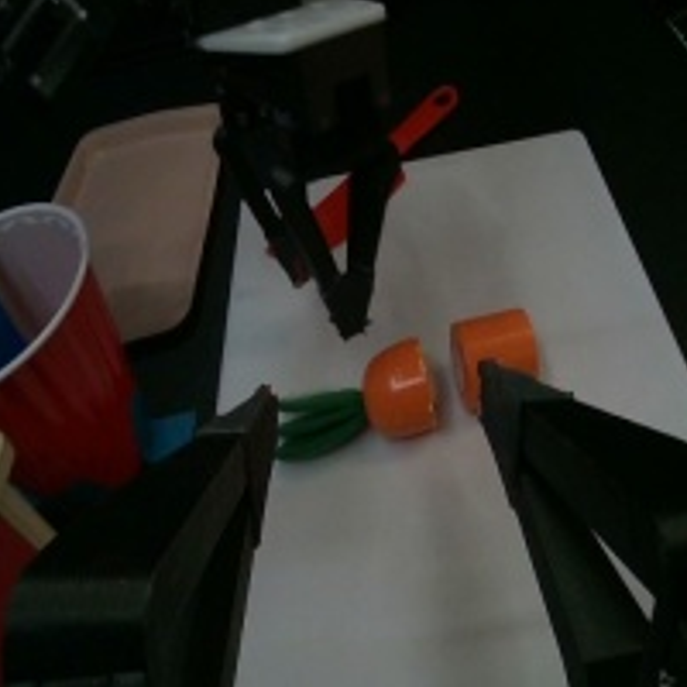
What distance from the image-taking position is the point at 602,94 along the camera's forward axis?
427 millimetres

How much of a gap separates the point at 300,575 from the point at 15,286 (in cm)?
19.3

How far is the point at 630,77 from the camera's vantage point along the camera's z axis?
434mm

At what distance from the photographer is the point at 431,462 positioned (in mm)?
290

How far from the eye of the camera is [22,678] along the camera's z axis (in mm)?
72

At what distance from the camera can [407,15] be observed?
54.3cm

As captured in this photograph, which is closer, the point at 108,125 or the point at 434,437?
the point at 434,437

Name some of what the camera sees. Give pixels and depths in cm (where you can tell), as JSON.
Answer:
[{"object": "red cup", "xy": [49, 317]}, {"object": "short orange stub", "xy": [496, 352]}, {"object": "white board", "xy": [444, 609], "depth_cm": 25.1}, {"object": "red-handled knife", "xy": [400, 132]}]

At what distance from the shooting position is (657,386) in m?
0.288

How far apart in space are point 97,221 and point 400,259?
25.7 cm

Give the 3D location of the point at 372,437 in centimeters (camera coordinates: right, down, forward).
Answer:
(1.7, 3.9, 30.2)

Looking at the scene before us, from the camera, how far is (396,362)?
279mm

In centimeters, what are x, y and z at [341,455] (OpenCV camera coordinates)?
(-0.1, 4.6, 30.0)

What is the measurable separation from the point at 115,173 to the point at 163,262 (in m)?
0.121

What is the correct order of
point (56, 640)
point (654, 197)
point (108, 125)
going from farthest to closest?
point (108, 125) > point (654, 197) > point (56, 640)

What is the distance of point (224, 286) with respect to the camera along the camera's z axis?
0.388 m

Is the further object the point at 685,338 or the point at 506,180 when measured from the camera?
the point at 506,180

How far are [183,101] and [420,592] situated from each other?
0.428m
